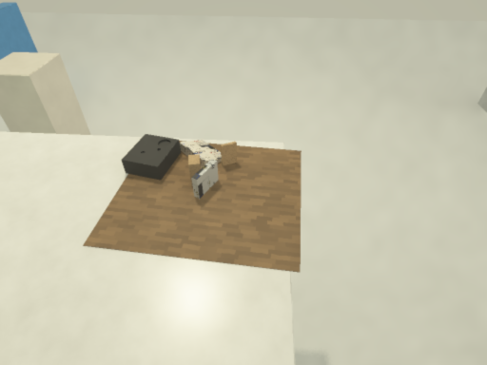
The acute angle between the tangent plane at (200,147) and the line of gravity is 70°.
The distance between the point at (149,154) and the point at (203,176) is 16 centimetres.
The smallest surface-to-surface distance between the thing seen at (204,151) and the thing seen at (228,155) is 1 centimetre.
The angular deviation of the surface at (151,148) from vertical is 90°.
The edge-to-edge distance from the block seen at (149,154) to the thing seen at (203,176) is 10 centimetres.
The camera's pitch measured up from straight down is 48°.
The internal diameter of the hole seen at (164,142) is 3 centimetres.
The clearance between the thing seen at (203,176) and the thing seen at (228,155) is 5 centimetres.
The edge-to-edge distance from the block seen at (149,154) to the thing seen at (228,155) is 11 centimetres.
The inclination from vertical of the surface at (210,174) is 1°.
